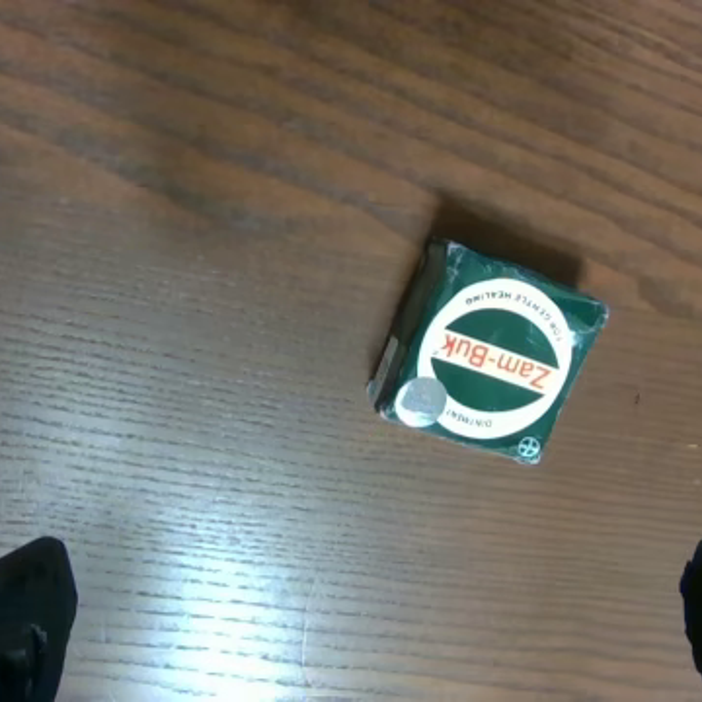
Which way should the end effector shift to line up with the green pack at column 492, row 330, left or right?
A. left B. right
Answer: B.
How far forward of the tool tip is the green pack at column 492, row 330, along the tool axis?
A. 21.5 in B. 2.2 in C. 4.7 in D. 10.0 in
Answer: C.
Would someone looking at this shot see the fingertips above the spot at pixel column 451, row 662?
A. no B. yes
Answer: B.
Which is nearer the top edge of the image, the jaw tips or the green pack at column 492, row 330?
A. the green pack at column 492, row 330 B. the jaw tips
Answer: A.
